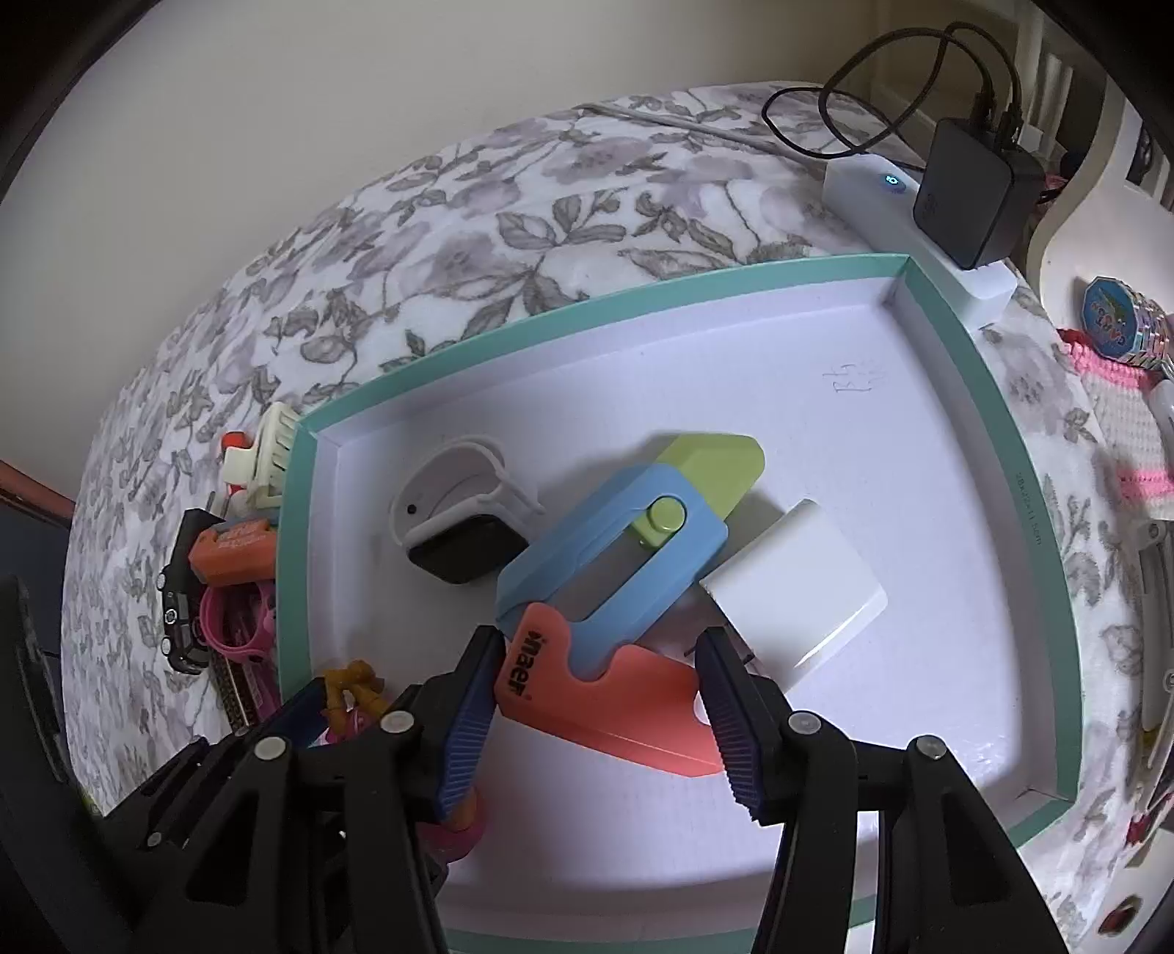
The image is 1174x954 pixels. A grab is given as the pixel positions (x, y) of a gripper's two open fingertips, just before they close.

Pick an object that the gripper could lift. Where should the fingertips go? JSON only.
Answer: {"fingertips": [[704, 663], [858, 539]]}

